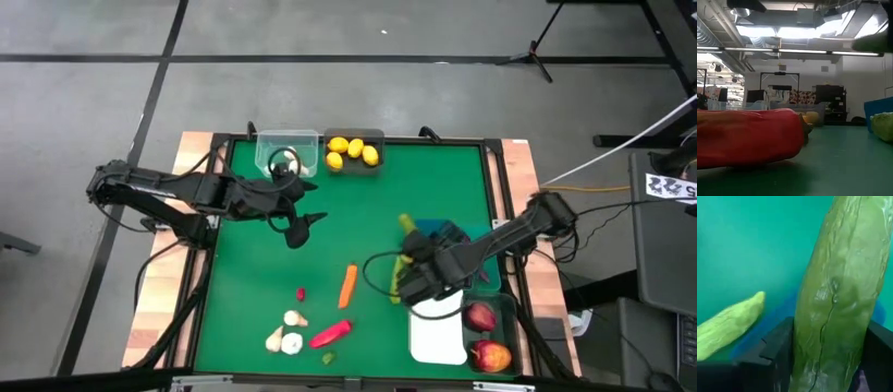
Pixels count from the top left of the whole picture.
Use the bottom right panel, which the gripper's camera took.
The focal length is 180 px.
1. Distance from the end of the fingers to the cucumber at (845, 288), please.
roughly 1.4 inches
